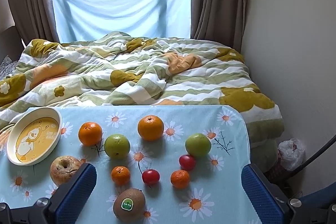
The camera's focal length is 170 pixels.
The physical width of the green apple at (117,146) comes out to 5 cm.
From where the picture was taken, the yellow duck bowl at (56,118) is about 41 cm away.
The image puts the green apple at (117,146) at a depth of 33 cm.
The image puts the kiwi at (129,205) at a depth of 25 cm.
